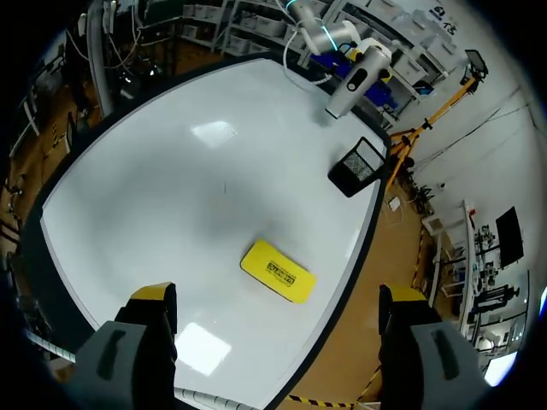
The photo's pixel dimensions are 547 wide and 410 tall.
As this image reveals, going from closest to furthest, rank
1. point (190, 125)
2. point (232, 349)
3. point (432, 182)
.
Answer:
1. point (232, 349)
2. point (190, 125)
3. point (432, 182)

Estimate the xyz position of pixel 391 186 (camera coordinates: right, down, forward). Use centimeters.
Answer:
(134.3, -26.6, 181.3)

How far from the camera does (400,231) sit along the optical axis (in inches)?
62.86

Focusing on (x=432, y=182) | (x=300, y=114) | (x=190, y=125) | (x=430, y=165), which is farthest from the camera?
(x=432, y=182)

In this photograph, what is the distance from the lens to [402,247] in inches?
60.28

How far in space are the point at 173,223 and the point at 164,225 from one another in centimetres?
1.6

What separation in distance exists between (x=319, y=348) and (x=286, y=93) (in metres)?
0.626

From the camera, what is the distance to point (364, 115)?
0.591 meters

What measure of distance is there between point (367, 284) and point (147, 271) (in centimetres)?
148.2

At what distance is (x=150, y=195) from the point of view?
0.236 m

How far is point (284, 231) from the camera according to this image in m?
0.295

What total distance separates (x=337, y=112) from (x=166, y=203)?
37.1 centimetres

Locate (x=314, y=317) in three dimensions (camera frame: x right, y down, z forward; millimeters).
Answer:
(59, 178, 254)

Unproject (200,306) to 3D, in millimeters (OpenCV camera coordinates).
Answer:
(-108, 135, 208)

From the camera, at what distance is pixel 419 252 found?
5.334ft

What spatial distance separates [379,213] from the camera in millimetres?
403

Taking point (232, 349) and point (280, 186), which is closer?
point (232, 349)

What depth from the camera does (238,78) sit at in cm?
41.6

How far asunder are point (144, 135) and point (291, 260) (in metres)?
0.362

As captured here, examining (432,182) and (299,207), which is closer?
(299,207)

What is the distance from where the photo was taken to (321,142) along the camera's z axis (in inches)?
16.36

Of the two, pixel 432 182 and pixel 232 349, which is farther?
pixel 432 182

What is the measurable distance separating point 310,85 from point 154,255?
673mm
